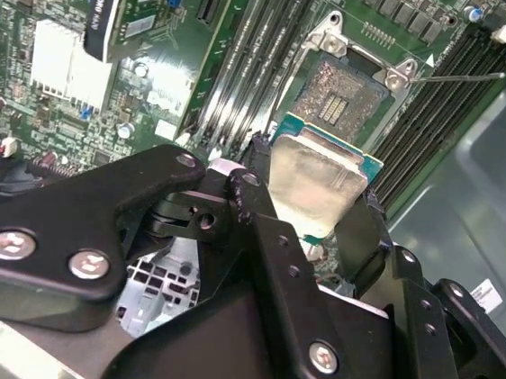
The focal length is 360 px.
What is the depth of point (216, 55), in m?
0.20
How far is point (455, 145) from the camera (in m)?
0.25
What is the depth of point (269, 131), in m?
0.25
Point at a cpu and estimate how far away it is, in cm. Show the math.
Location: (318, 181)
Opposite edges: (270, 158), (351, 206)
Size in the image = √((351 − 270)² + (206 − 158)²) = 94 px
Physical size ≈ 4.0 cm
Depth = focal length × physical size ÷ size in the image = 360 × 4.0 ÷ 94 = 15.3 cm
